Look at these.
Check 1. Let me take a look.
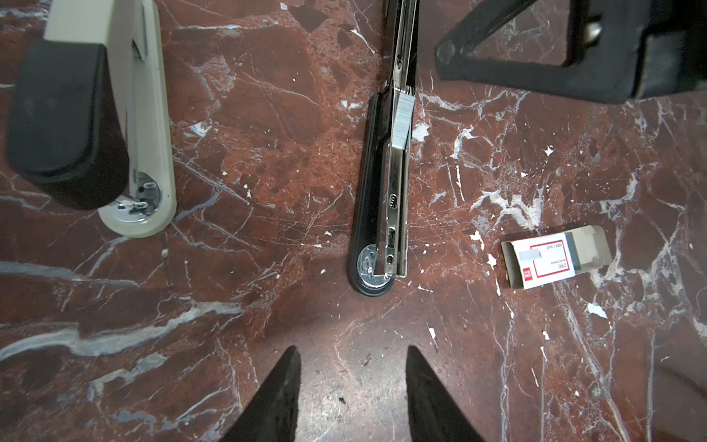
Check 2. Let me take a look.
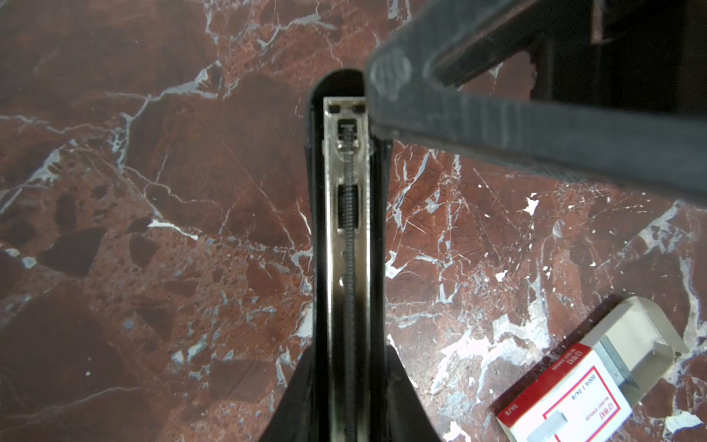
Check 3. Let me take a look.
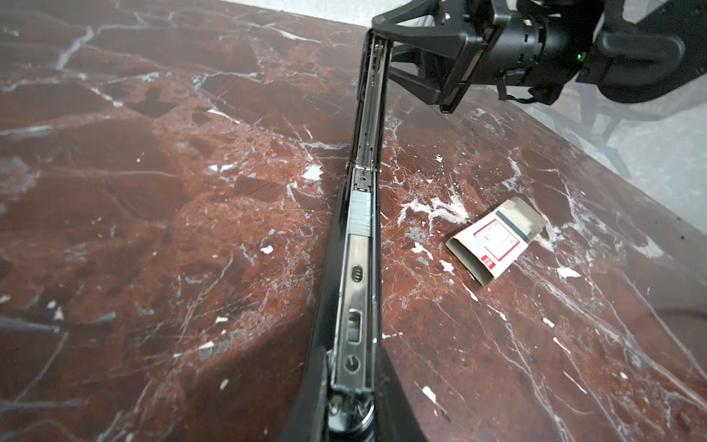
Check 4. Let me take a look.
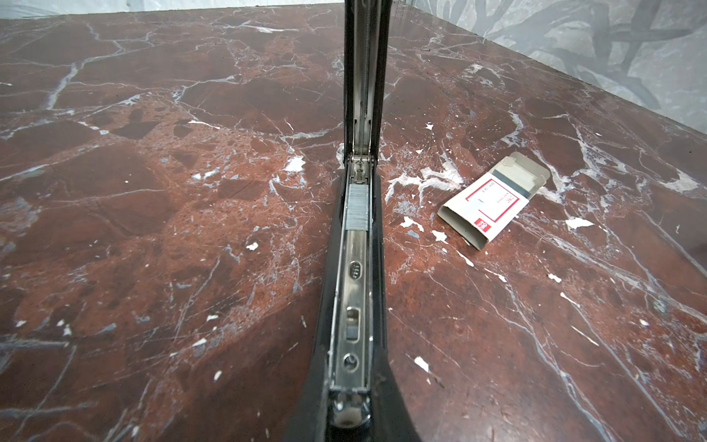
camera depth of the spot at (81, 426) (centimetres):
9.6
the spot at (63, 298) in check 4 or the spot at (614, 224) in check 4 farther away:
spot at (614, 224) in check 4
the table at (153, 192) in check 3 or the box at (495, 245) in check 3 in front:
table
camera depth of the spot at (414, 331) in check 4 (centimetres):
13.6
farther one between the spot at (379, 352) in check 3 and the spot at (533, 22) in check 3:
spot at (533, 22) in check 3
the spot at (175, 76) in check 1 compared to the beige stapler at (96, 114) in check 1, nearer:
beige stapler at (96, 114) in check 1
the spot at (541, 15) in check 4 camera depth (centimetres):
49.8
